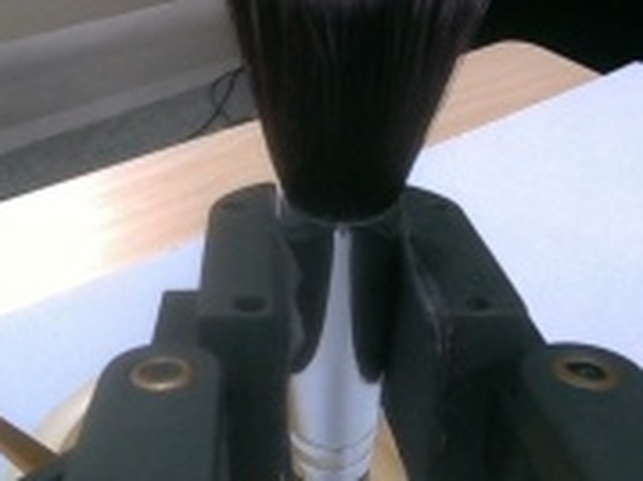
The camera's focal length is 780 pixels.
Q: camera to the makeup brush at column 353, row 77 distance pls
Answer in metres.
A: about 0.076 metres
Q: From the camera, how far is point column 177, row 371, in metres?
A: about 0.070 metres
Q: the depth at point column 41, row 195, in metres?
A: about 0.409 metres
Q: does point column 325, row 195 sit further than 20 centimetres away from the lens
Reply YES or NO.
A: NO
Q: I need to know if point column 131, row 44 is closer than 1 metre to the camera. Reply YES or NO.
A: NO
